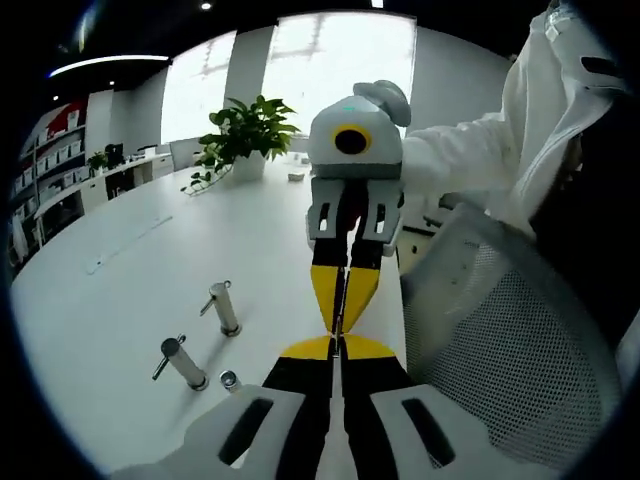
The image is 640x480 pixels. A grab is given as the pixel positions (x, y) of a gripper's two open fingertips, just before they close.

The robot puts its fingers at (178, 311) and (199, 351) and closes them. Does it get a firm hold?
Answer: No

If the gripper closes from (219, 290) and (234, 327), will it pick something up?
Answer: Yes

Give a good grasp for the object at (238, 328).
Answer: [[192, 335], [250, 293]]

